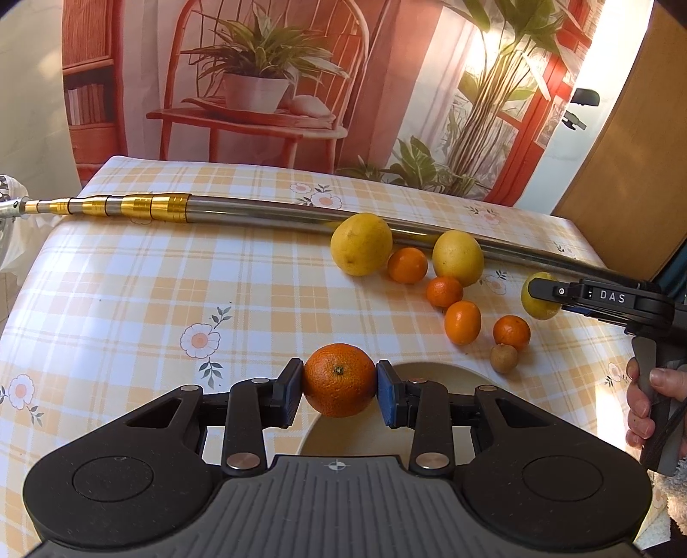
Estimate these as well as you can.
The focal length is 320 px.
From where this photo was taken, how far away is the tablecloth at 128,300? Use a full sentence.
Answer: The camera is separated from the tablecloth at 128,300 by 23 cm.
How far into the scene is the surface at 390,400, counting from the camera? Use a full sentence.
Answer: The distance between the lens and the surface at 390,400 is 11 cm.
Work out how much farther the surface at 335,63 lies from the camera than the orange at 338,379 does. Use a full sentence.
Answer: The camera's distance to the surface at 335,63 is greater than its distance to the orange at 338,379 by 39 cm.
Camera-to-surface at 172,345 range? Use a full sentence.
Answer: The surface at 172,345 appears at a camera distance of 22 cm.
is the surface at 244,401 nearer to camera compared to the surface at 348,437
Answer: Yes.
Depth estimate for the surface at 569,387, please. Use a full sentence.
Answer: The camera is separated from the surface at 569,387 by 27 cm.
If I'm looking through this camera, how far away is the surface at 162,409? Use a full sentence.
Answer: In camera coordinates, the surface at 162,409 has a depth of 8 cm.
